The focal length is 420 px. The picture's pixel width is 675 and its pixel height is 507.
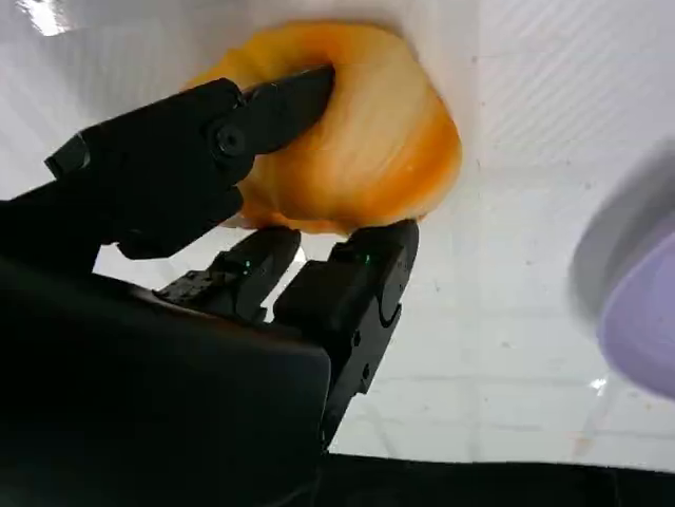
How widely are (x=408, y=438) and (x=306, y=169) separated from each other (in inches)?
13.16

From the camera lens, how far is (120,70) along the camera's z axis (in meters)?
0.152

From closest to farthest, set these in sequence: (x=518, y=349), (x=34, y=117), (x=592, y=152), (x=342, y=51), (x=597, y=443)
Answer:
(x=342, y=51)
(x=592, y=152)
(x=34, y=117)
(x=518, y=349)
(x=597, y=443)

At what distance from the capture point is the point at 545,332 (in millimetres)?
225

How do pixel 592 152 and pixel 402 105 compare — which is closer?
pixel 402 105

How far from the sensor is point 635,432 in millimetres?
296

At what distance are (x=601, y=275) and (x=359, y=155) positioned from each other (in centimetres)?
13.7

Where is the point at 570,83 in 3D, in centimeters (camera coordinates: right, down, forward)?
(7.3, -5.5, 12.9)

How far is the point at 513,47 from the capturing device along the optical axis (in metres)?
0.124

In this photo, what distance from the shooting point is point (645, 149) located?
0.140 meters

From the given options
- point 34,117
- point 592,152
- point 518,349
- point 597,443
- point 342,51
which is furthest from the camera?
point 597,443

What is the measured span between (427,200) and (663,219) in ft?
0.322

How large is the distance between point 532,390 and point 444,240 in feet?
0.502

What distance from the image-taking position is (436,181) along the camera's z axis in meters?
0.135

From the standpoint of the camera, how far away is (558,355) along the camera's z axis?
239 millimetres

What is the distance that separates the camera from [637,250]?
0.526ft

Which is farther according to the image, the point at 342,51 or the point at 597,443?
the point at 597,443

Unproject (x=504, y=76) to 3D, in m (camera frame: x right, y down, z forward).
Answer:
(0.053, -0.058, 0.131)

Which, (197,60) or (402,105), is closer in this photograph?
(402,105)

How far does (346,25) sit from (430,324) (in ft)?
0.556

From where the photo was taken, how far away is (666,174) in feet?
0.476

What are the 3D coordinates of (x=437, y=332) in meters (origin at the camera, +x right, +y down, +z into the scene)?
(0.059, 0.044, 0.245)
